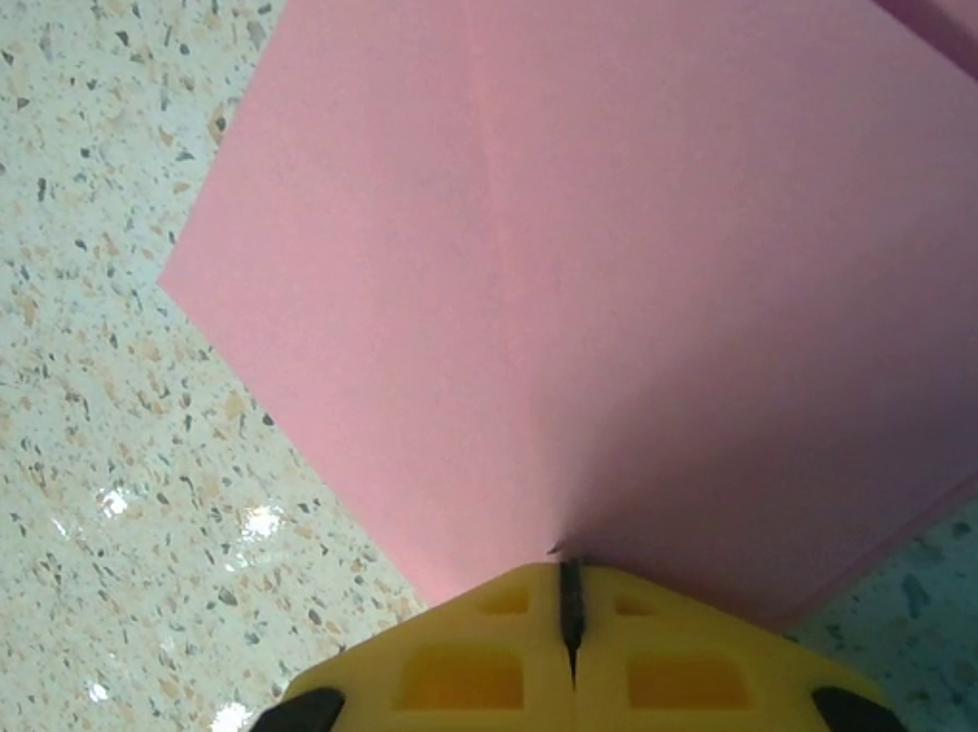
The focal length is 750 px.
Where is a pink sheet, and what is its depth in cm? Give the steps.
Location: (605, 236)
Opposite edges: (282, 18), (930, 515)
Apparent size = sqrt((930 - 282)^2 + (515 - 18)^2) = 817 px
Real size ≈ 9.5 cm
Distance from the camera = focal length * real size / apparent size = 750 * 9.5 / 817 = 8.7 cm
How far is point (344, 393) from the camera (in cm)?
10.5
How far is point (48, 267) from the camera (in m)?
0.132
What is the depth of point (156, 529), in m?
0.134
